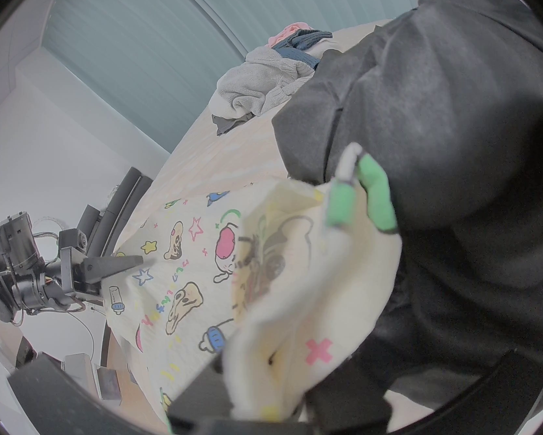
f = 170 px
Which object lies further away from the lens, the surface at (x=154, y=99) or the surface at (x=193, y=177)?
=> the surface at (x=154, y=99)
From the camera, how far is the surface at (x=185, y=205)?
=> around 7.2 inches
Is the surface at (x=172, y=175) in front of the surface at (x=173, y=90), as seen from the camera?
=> yes
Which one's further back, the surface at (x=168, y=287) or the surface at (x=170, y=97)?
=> the surface at (x=170, y=97)
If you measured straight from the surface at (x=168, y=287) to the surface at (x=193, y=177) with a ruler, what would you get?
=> around 10.3 inches
